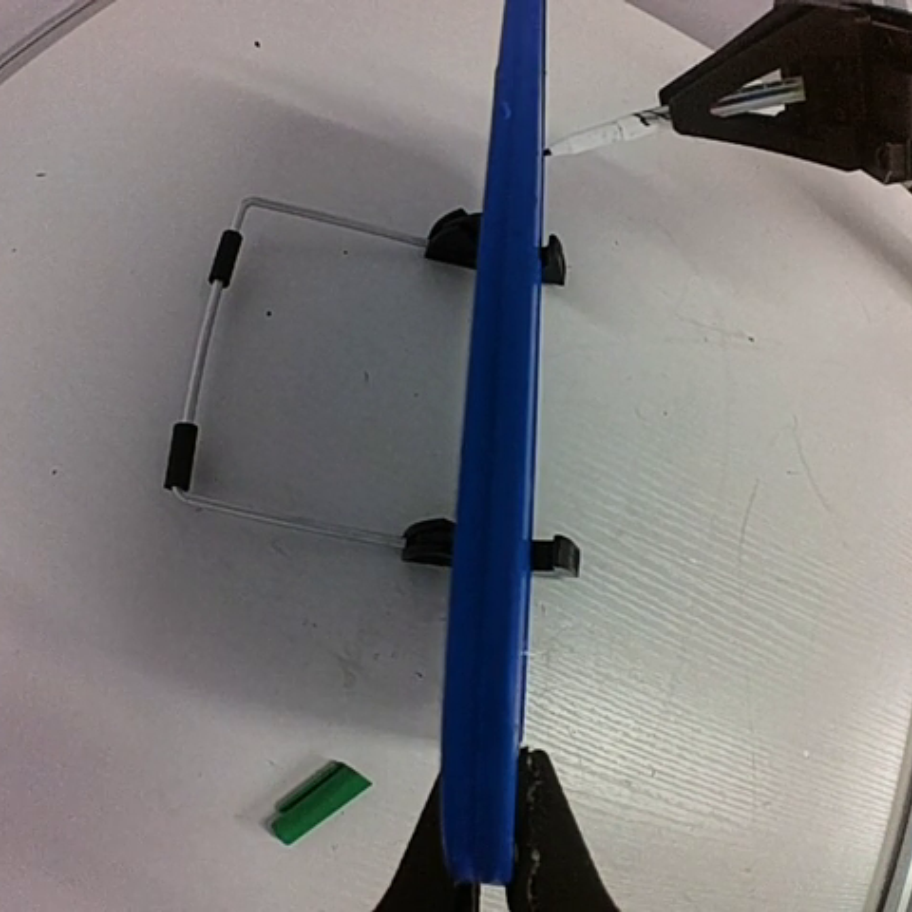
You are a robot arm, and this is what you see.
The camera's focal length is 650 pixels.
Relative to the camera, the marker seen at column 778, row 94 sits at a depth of 212 millimeters.
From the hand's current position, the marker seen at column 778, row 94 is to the right.
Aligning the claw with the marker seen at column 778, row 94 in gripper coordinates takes 107 millimeters to the right and 120 millimeters up.
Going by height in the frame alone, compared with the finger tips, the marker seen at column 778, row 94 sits higher.
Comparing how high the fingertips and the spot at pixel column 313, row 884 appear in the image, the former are higher.
